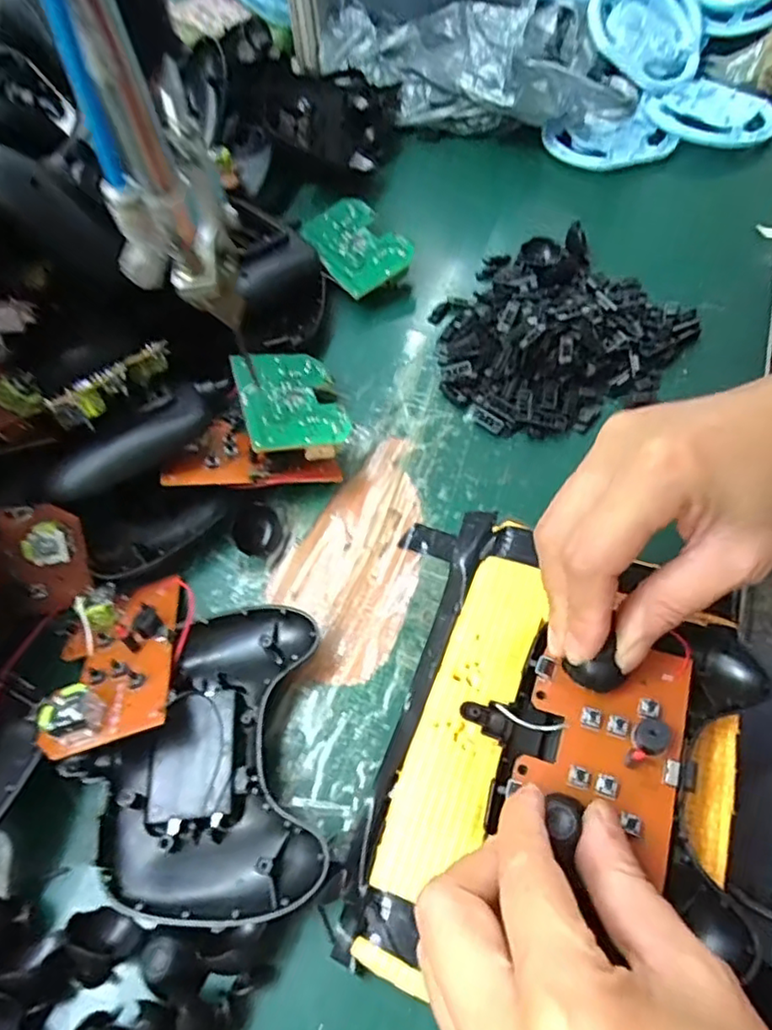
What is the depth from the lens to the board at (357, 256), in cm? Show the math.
Edge pixels: (335, 202), (390, 284)
Real size parallel to the image plane ≈ 6.9 cm
Apparent size = √((390 − 335)² + (284 − 202)²) = 99 px
Focal length ≈ 620 px
Distance from the camera = focal length × real size / apparent size = 620 × 6.9 / 99 = 43.2 cm
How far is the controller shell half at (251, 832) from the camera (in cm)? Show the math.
Edge pixels: (217, 616), (217, 928)
Real size parallel to the image plane ≈ 13.4 cm
Apparent size = 928 − 616 = 312 px
Distance from the camera = focal length × real size / apparent size = 620 × 13.4 / 312 = 26.6 cm
